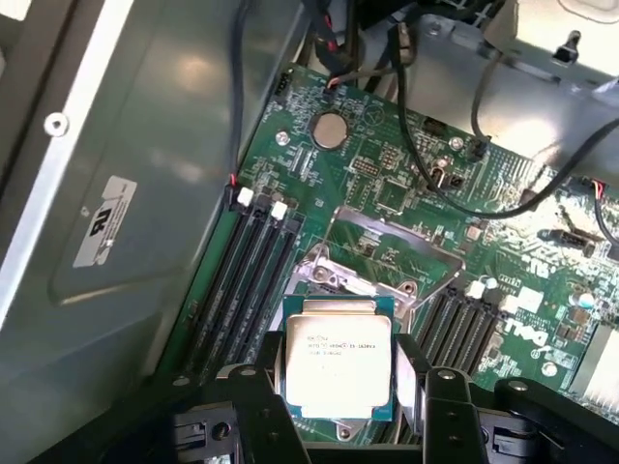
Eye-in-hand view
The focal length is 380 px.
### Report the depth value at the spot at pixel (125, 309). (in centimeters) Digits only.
16.3

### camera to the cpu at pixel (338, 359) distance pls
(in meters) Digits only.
0.140

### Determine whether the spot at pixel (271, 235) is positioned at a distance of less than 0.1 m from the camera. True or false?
false

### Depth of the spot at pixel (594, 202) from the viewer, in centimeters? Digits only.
21.8

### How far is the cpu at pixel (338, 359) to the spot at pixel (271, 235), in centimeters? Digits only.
10.0

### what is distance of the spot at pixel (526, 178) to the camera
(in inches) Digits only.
8.7

